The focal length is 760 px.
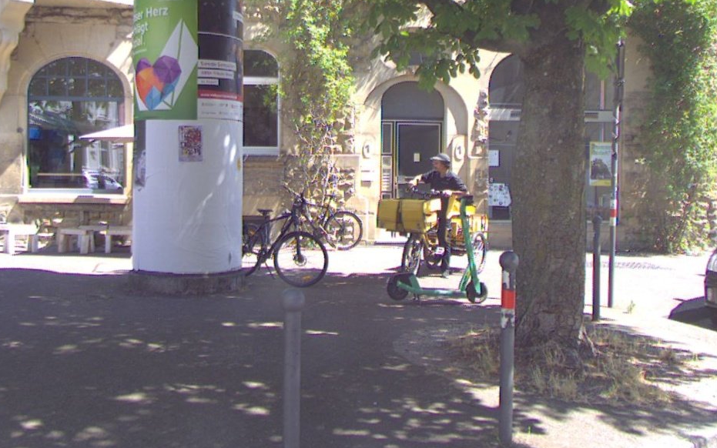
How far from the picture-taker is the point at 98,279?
9.54 meters

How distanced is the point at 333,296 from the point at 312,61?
258 inches

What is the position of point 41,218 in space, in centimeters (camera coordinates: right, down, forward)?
(-577, -9, 1337)

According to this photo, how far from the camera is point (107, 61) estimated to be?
44.4 ft

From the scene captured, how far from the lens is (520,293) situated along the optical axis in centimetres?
632

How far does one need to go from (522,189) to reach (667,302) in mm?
3997

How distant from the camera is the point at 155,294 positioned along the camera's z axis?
334 inches

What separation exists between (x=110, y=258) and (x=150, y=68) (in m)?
3.86

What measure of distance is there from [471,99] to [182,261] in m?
8.02

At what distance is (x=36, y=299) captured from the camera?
7990 millimetres

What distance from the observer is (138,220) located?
890 centimetres

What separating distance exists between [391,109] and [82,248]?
6.38 meters

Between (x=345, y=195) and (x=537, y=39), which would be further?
(x=345, y=195)

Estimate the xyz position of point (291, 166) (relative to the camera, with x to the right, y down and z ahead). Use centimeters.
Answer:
(-128, -104, 1427)

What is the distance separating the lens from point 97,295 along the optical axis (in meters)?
8.50

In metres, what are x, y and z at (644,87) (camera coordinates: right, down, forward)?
(5.54, -2.61, 15.67)

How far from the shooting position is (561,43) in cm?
589

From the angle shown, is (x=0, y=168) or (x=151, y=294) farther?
(x=0, y=168)

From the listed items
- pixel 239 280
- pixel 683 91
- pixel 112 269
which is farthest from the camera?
pixel 683 91

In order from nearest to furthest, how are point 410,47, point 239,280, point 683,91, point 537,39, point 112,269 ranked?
1. point 537,39
2. point 410,47
3. point 239,280
4. point 112,269
5. point 683,91

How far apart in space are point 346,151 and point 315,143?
64 cm

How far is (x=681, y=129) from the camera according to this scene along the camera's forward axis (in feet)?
49.4
